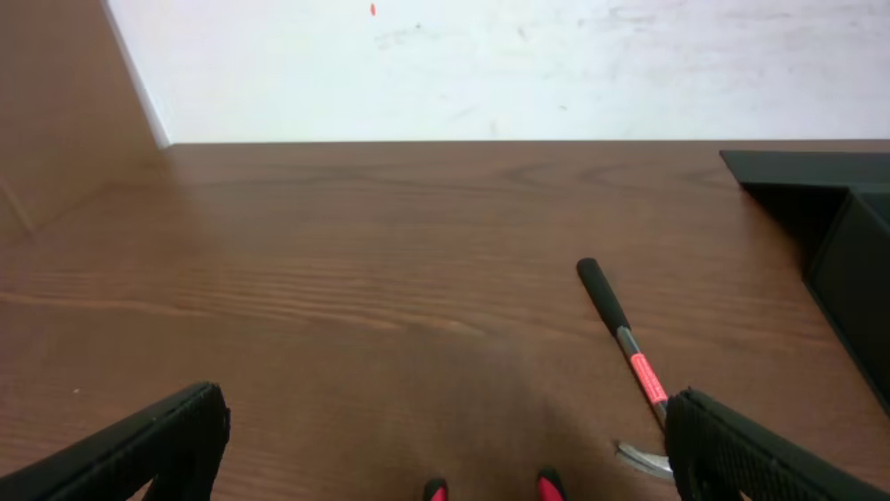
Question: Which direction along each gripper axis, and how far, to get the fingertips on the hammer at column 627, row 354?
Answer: 0.119 m right; 0.120 m down; 0.167 m forward

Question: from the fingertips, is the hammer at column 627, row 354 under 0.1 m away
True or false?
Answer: False

